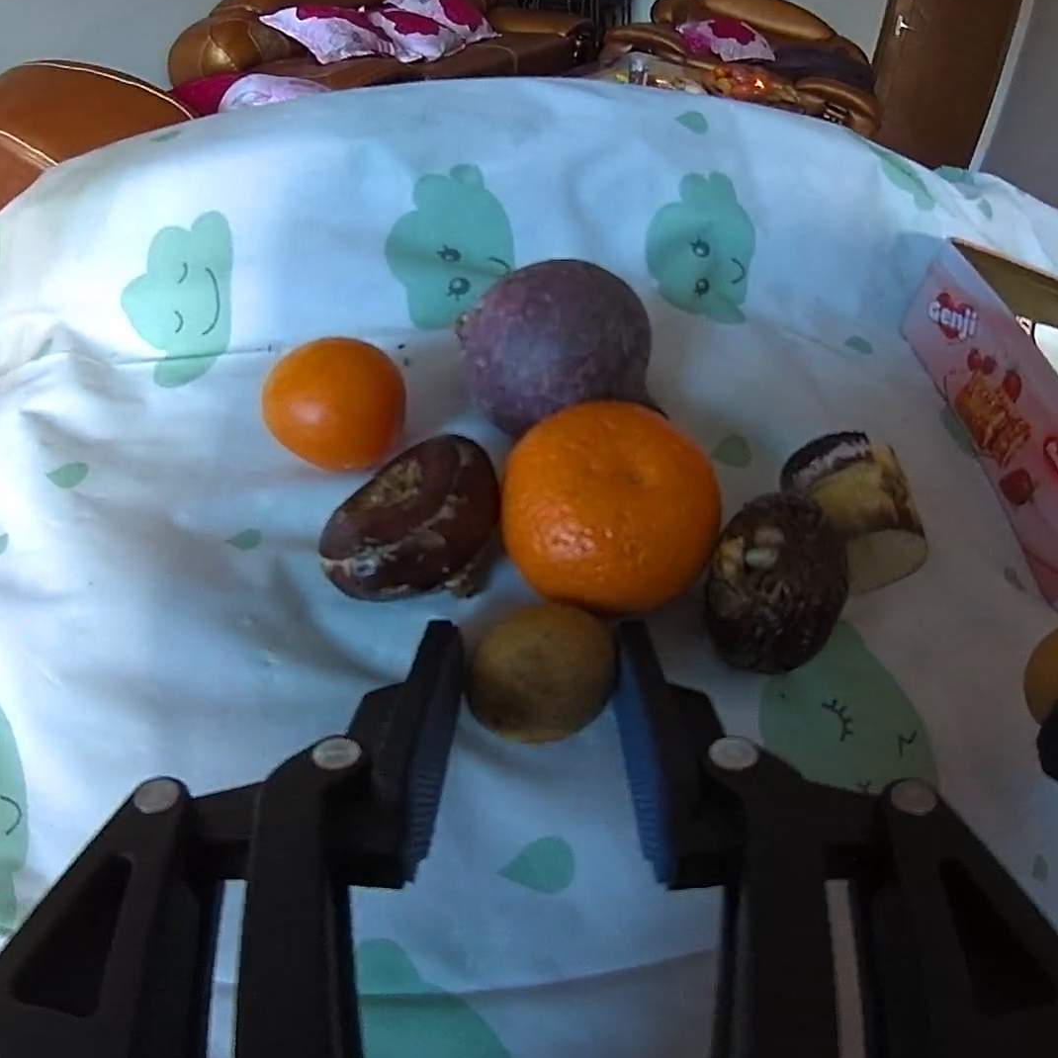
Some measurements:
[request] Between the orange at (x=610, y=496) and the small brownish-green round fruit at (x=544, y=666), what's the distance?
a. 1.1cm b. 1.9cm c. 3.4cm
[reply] c
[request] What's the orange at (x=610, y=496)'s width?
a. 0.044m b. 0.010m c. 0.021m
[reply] a
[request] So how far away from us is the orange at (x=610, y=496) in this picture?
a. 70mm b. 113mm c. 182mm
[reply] b
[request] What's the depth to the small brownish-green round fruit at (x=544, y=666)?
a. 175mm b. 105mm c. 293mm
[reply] b
